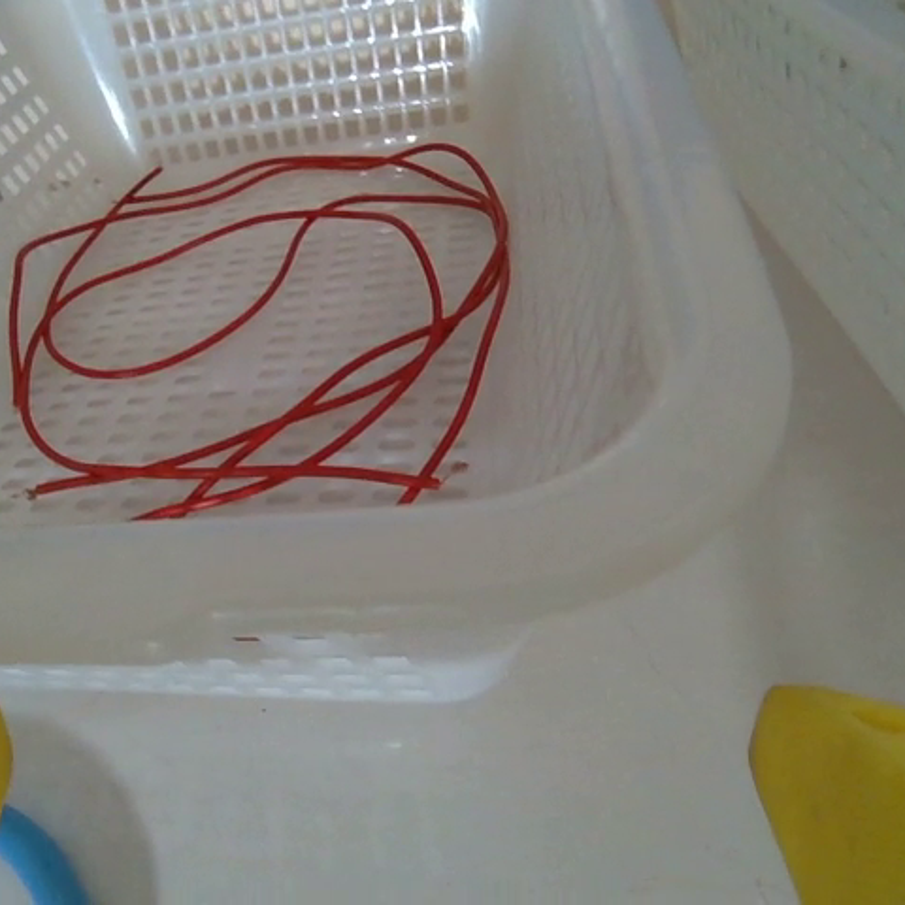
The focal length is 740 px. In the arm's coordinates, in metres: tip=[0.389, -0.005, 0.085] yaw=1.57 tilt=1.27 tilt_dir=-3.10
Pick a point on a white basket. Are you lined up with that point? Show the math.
White basket: pixel (881, 83)
Where the gripper would land if it went straight down: (438, 895)
Gap right in the image ≈ 0.118 m
Gap up in the image ≈ 0.130 m
Image right, in the arm's axes = (cos(yaw), sin(yaw)) = (cos(1.57), sin(1.57)) = (0.001, 1.000)
Image up, in the arm's axes = (-sin(yaw), cos(yaw)) = (-1.000, 0.001)
Move = gap right × image right + gap up × image up = 0.118 × (0.001, 1.000) + 0.130 × (-1.000, 0.001) = (-0.130, 0.118) m
New position = tip + move = (0.389, -0.005) + (-0.130, 0.118) = (0.259, 0.113) m
Length of the move = √((-0.130)² + 0.118²) = 0.176 m
Lined up (within 0.02 m)? 0.176 ≥ 0.02, so no
